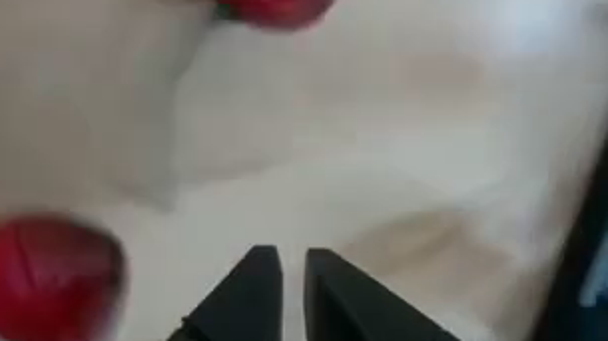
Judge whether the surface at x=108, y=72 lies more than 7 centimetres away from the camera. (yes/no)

Yes.

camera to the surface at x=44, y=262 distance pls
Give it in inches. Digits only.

3.6

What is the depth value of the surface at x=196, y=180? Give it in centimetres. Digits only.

12.8

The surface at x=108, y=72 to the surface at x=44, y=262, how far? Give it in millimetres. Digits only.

31

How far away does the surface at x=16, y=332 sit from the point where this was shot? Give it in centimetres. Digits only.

9.1

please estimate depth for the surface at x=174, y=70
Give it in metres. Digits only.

0.113

